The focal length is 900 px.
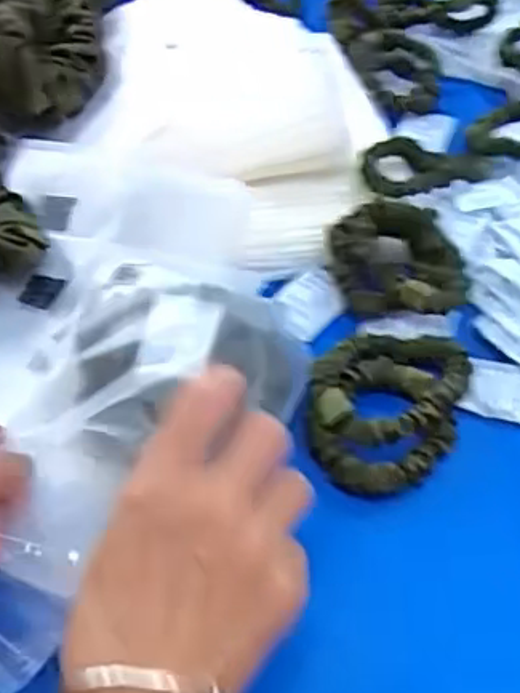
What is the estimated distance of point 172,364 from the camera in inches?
15.63

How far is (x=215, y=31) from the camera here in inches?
24.27

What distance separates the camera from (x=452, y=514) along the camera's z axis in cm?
41.2

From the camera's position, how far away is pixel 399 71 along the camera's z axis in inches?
24.24

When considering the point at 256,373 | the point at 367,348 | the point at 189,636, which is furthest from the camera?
the point at 367,348

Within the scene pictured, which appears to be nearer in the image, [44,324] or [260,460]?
[260,460]

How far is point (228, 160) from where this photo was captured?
500mm

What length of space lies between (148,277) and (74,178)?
11.0cm

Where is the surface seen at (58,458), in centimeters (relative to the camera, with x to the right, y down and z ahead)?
(-9.0, 5.0, 41.5)

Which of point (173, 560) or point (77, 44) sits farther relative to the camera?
point (77, 44)

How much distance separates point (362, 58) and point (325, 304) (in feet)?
0.750

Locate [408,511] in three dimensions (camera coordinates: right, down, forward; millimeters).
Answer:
(67, 74, 409)

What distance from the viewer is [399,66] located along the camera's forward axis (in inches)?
24.27

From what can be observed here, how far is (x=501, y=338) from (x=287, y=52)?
0.836 feet

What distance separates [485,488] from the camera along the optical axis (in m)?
0.419

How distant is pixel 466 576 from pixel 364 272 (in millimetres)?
155

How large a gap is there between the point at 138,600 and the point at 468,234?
28.3 centimetres

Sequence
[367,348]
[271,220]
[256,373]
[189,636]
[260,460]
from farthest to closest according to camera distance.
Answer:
[271,220] > [367,348] > [256,373] > [260,460] > [189,636]

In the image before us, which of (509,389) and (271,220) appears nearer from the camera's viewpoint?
(509,389)

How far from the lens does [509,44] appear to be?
2.044 ft

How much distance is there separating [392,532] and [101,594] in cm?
14.3

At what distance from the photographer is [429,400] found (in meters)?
0.416

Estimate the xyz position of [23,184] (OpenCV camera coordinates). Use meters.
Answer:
(-0.136, -0.093, 0.519)
